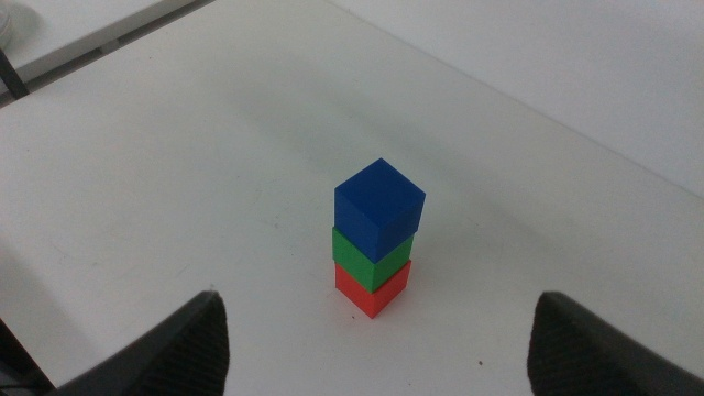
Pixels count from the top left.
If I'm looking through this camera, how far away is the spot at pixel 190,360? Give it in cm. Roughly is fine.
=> 10
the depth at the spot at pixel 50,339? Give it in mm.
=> 449
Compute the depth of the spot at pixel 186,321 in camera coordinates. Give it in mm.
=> 97
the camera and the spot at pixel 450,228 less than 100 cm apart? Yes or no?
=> Yes
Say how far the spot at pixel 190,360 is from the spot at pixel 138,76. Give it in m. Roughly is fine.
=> 0.66
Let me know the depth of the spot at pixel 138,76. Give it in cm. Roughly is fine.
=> 67
